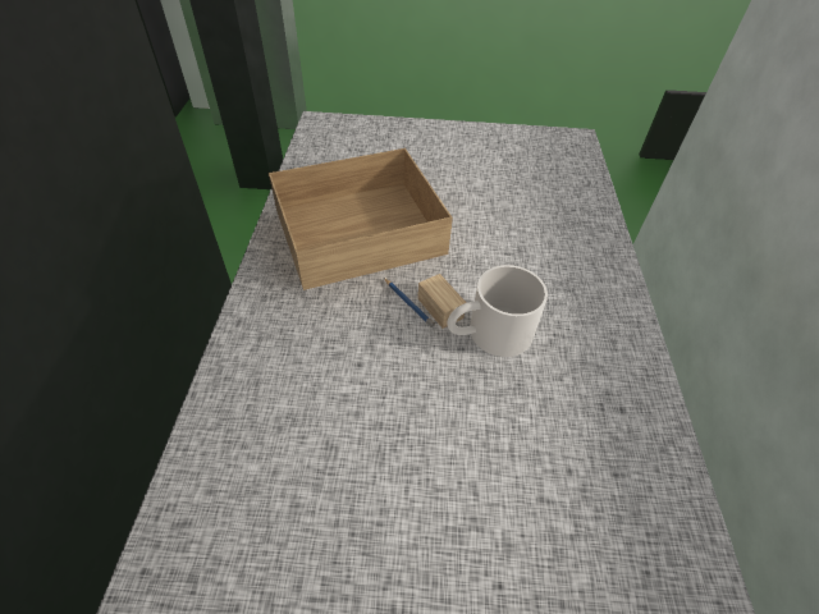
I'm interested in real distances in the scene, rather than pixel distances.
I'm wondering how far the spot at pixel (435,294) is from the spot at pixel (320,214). about 256 mm
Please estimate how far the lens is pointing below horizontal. about 49°
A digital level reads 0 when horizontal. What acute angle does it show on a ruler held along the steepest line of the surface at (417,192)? about 89°
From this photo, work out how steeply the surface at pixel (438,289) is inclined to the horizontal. about 0°
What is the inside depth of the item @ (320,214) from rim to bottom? about 65 mm
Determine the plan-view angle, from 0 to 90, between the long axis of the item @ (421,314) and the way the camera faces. about 40°
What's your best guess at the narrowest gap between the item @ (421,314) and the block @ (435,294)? about 6 mm
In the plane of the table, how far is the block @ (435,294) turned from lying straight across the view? about 58°
